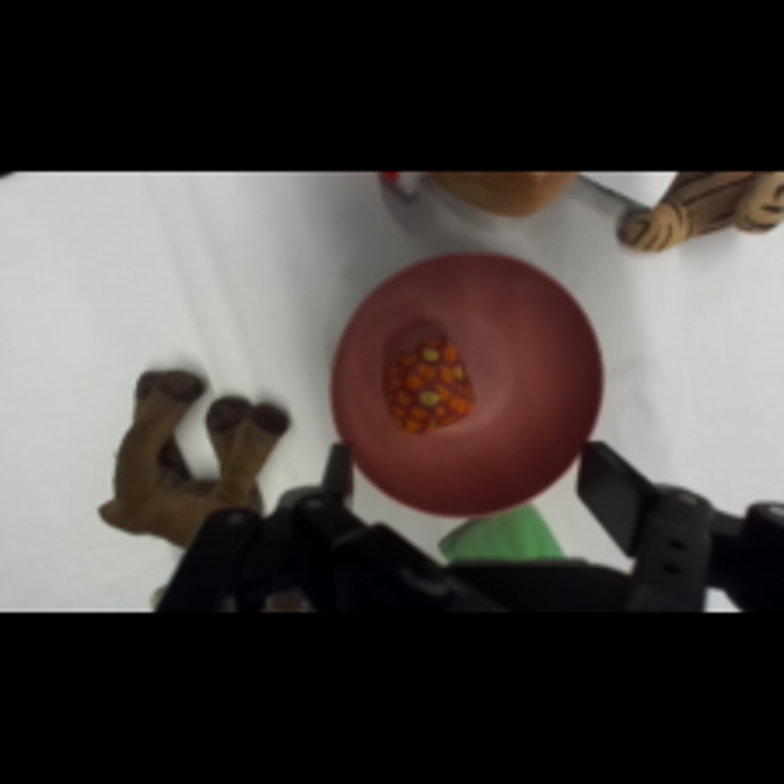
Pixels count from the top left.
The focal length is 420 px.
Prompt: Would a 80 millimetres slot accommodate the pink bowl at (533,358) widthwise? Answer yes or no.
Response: No.

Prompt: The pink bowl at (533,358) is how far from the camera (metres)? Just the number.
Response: 0.314

